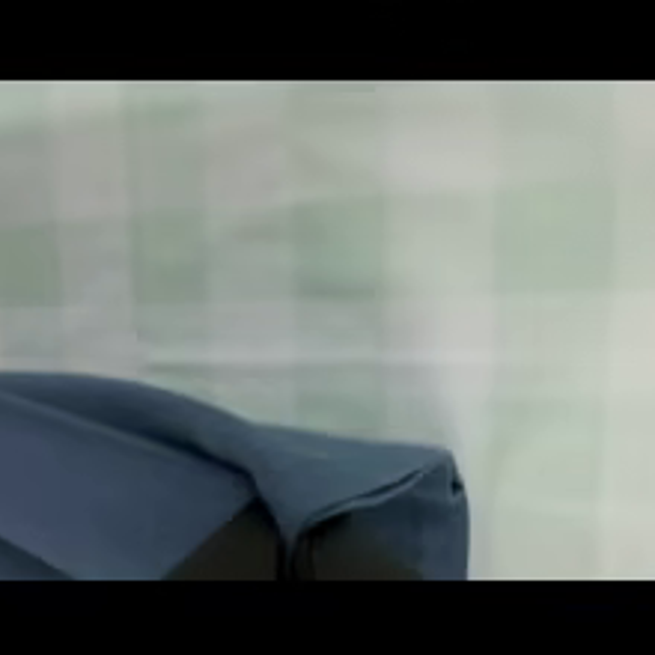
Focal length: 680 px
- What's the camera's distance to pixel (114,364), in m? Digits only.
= 0.319
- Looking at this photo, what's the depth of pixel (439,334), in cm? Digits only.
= 27.1
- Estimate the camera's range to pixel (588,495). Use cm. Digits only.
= 26.1
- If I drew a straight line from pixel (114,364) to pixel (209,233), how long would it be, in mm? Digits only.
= 81
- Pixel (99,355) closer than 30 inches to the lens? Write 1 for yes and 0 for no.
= 1
